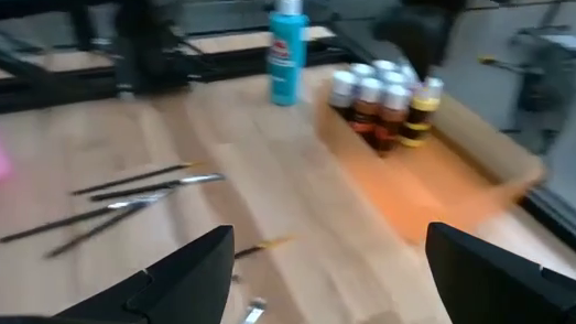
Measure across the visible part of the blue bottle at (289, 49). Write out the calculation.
True span ≈ 5.4 cm
Edges: (270, 48), (305, 50)
Span in the image = √((305 − 270)² + (50 − 48)²) = 35 px
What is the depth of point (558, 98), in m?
1.650
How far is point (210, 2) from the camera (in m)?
3.319
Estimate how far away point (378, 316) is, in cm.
33.1
